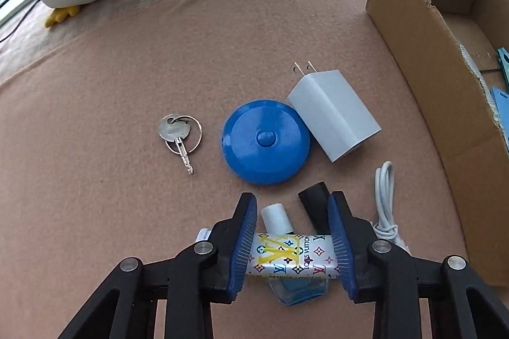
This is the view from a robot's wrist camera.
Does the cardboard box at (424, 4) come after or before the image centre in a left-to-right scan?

after

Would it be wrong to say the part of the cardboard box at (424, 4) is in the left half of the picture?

yes

